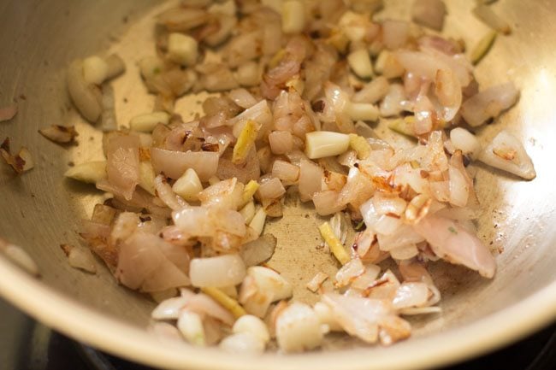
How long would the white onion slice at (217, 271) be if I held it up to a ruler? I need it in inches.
0.6
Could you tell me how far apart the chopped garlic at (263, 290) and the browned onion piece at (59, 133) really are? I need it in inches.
3.6
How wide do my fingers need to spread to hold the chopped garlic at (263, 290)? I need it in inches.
0.5
